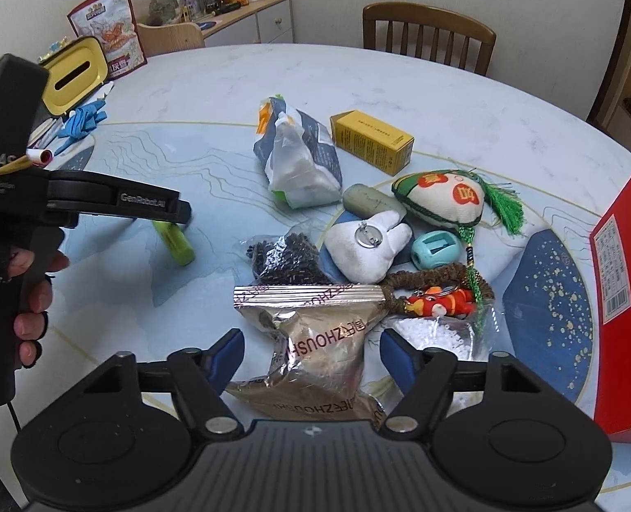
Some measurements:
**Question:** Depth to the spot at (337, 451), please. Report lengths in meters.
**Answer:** 0.049 meters

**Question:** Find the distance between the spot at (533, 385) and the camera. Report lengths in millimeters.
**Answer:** 63 millimeters

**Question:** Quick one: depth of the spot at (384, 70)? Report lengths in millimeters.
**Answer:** 408 millimeters

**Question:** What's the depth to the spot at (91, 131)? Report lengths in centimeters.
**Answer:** 37.9 centimeters

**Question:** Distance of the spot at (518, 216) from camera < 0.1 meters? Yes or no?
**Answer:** no

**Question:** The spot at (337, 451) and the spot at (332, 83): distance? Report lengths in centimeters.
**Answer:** 43.3 centimeters

